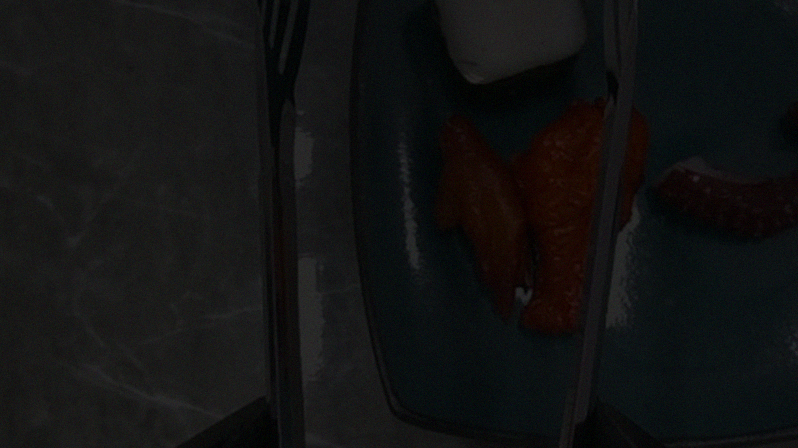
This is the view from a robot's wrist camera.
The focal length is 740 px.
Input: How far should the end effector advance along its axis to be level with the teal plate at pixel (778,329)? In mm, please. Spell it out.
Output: sixty-three millimetres
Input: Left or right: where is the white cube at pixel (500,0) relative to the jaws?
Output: right
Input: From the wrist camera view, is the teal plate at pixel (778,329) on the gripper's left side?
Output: no
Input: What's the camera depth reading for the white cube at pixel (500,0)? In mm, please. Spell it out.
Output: two hundred thirteen millimetres
